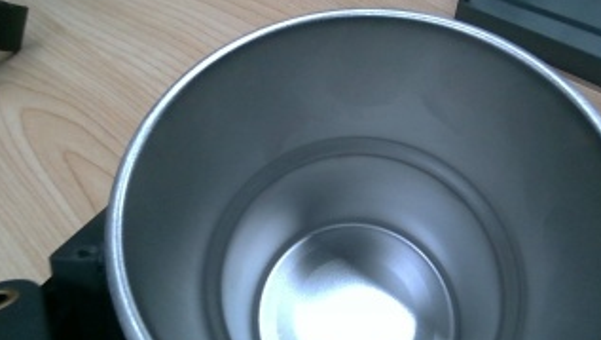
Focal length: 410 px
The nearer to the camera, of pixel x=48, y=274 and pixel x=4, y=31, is pixel x=48, y=274.
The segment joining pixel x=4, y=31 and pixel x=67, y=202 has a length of 109 millimetres.
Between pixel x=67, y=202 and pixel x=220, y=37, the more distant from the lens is pixel x=220, y=37.
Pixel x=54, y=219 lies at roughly 165 millimetres from the camera.
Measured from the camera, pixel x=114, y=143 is 183 millimetres away.
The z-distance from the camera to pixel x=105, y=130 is 187 millimetres.
